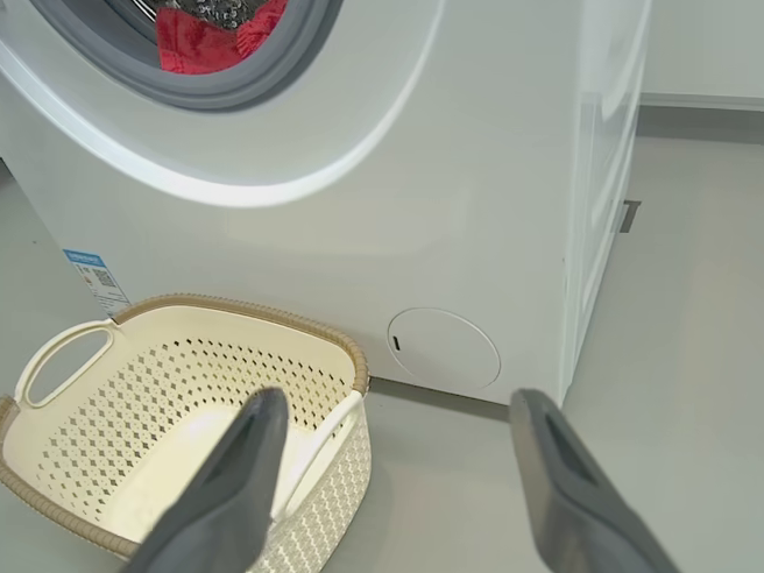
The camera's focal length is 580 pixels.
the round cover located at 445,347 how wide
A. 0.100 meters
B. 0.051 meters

A

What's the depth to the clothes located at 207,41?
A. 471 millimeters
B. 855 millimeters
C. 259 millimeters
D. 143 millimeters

A

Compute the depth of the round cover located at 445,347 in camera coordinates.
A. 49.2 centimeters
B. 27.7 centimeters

A

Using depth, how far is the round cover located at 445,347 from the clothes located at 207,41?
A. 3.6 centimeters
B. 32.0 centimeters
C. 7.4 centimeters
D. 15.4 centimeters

B

